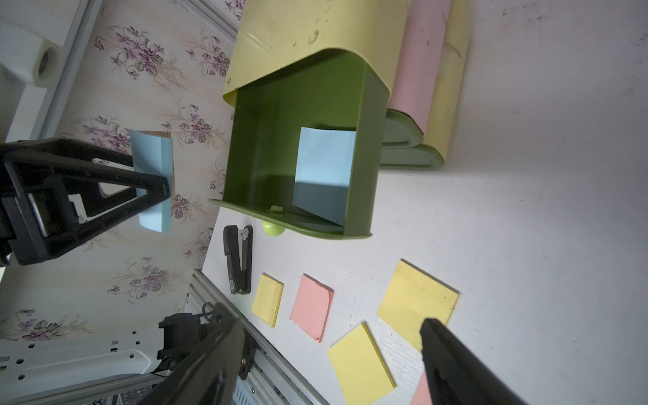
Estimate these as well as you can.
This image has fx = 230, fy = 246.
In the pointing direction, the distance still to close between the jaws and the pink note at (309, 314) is 20 cm.
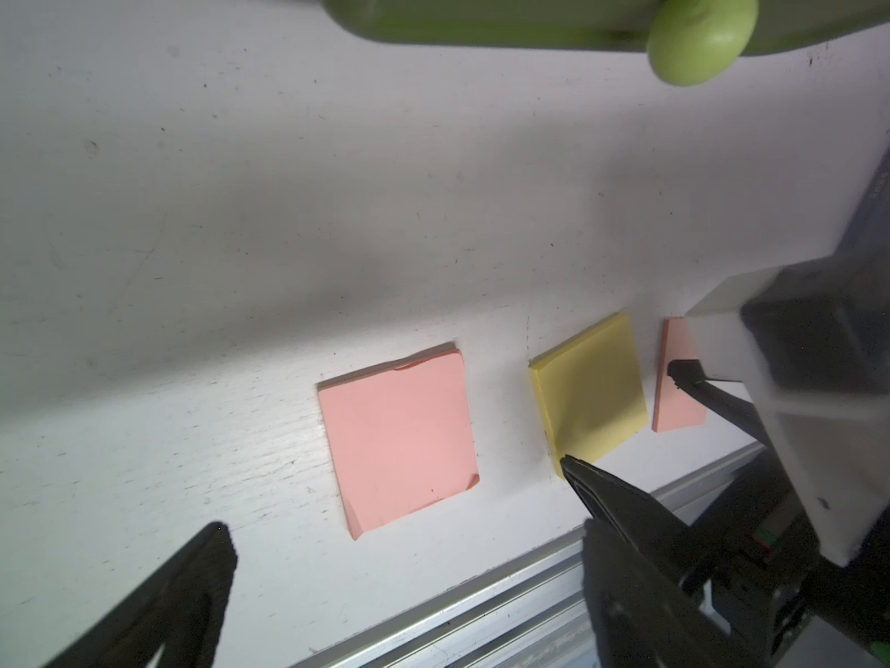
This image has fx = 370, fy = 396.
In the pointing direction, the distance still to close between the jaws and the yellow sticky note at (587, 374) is 14 cm.
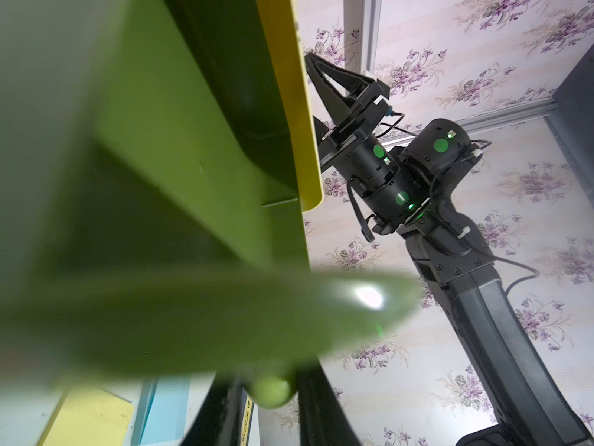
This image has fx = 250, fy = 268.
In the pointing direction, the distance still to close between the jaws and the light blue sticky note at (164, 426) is 10 cm.
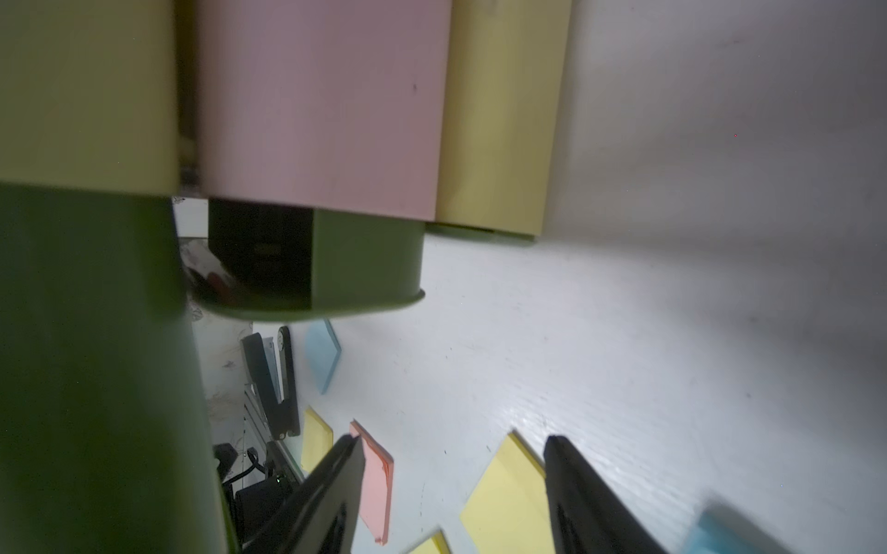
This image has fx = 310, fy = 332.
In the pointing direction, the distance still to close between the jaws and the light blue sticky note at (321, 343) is 24 cm.
